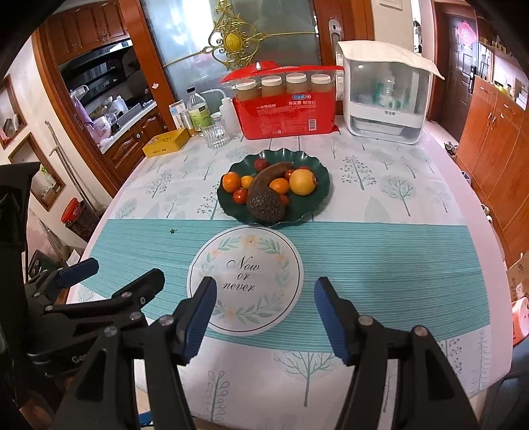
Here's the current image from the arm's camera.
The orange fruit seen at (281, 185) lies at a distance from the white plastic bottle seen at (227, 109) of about 40 cm.
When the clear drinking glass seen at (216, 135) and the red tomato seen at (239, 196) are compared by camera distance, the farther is the clear drinking glass.
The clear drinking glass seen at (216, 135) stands 8 cm high.
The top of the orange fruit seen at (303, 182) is 5 cm above the work surface.
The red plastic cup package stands 22 cm high.
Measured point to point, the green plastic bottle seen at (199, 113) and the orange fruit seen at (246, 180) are 41 cm apart.
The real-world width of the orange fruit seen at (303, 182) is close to 5 cm.
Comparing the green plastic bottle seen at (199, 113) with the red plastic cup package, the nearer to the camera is the red plastic cup package.
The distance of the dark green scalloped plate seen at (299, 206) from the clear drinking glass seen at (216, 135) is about 38 cm.
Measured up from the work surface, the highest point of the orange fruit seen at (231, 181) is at 5 cm.
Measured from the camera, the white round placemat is 33 cm away.
